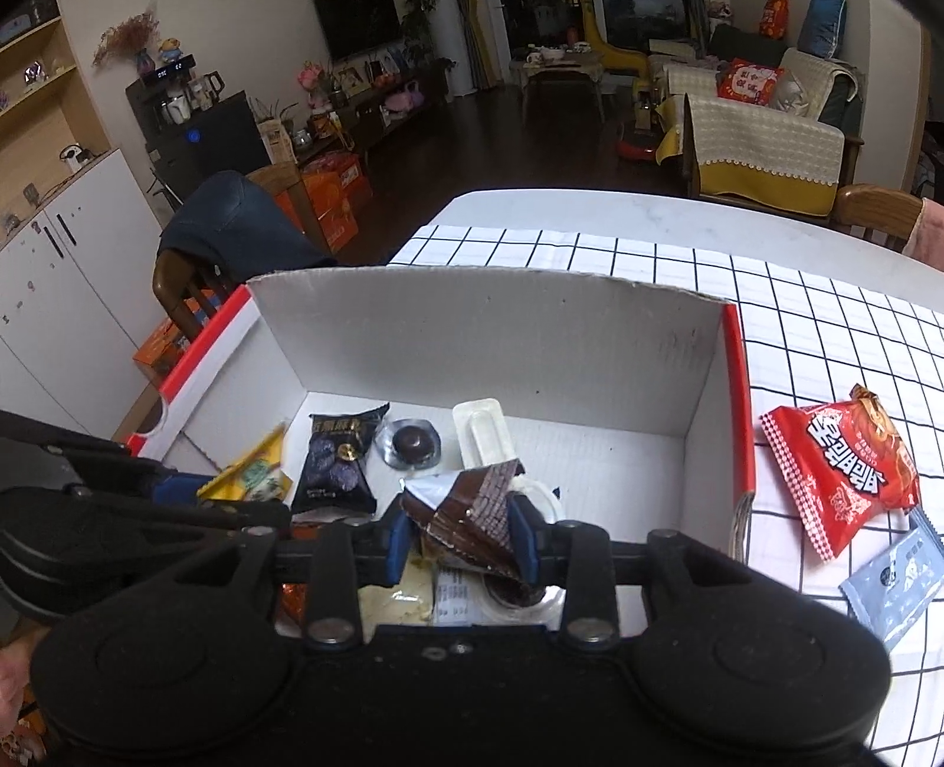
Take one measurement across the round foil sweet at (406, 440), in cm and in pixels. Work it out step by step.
Actual span ≈ 3.3 cm
Opposite edges: (406, 419), (408, 470)
Span in the image = √((408 - 406)² + (470 - 419)²) = 51 px
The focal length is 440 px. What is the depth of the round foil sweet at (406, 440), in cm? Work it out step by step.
Distance = focal length × actual span / span in the image = 440 × 3.3 / 51 = 28.5 cm
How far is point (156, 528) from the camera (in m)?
0.10
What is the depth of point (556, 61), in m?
2.43
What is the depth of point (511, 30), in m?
3.39
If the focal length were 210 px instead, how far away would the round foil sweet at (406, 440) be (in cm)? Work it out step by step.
Distance = focal length × actual span / span in the image = 210 × 3.3 / 51 = 13.6 cm
